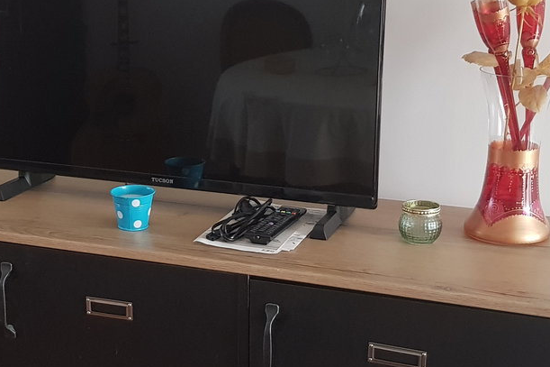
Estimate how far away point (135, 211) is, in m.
1.708
